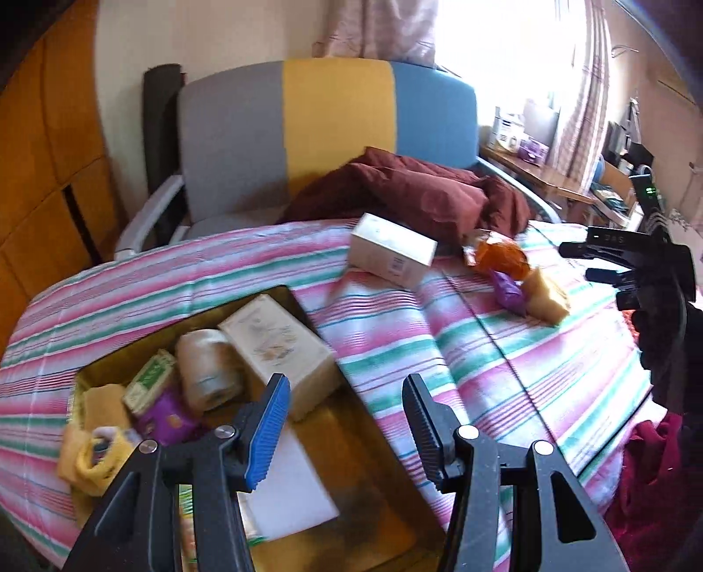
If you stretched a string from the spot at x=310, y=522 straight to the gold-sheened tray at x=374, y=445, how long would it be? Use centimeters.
7.6 cm
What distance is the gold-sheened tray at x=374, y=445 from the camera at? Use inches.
7.3 in
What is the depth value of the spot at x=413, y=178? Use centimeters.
39.7 cm
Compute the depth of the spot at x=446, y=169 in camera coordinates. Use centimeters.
69.9 cm
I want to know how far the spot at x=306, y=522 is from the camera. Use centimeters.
13.9 cm
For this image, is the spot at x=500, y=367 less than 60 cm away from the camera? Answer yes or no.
Yes
